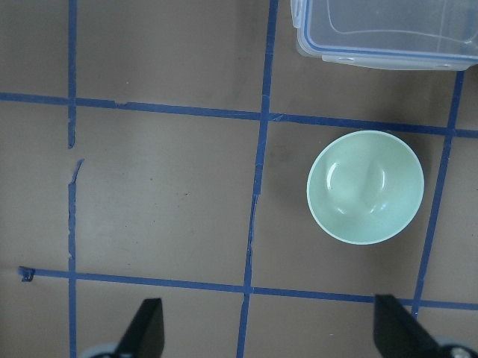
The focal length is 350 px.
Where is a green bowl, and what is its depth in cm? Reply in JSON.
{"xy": [366, 183], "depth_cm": 45.0}
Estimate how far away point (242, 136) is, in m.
0.450
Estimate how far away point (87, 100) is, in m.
0.443
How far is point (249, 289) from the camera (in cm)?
48.8
